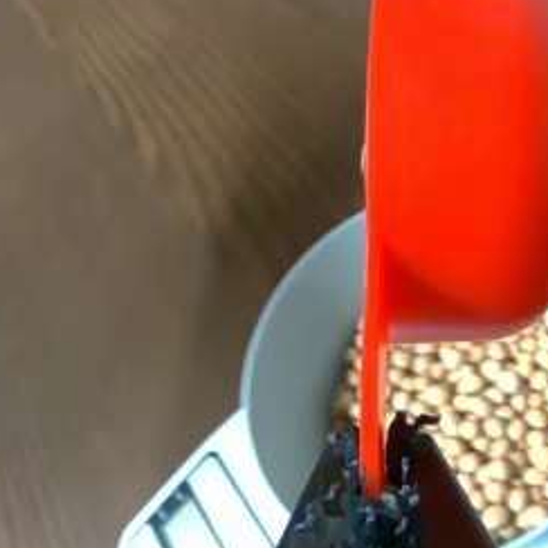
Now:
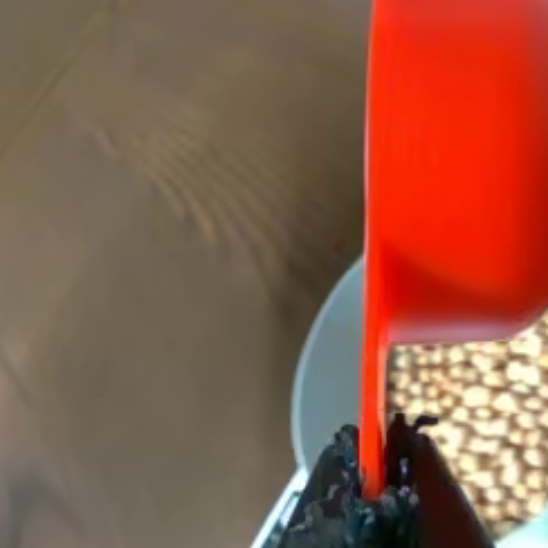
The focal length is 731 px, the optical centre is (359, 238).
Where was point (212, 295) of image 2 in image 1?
[142, 221]
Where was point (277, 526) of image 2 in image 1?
[184, 484]
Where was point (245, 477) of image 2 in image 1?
[152, 423]
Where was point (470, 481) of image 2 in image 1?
hidden
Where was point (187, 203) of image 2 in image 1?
[128, 115]
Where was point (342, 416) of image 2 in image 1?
[294, 387]
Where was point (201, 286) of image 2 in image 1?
[131, 208]
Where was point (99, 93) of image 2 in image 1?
out of view
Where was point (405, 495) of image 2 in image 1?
on the gripper
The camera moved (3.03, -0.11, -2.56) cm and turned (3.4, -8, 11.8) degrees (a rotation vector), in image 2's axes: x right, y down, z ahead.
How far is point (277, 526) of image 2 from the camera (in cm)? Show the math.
In image 1: (184, 484)
Lens distortion: small
With the camera's turn undone = (184, 484) rotated by (-3.4, 8, -11.8) degrees = (344, 549)
Parallax in x = 344 - 277 = 67 px
Pixels from centre = 344 - 359 = -15 px
Depth = (focal length * move right - pixels from centre * move ahead) / parallax = (731 * 3.03 - (-15) * (-2.56)) / 67 = (2214.93 - 38.4) / 67 = 2176.53 / 67 = 32.5 cm
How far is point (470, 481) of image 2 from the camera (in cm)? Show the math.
In image 1: hidden, so can't triangulate
Depth by eye: about 24.3 cm
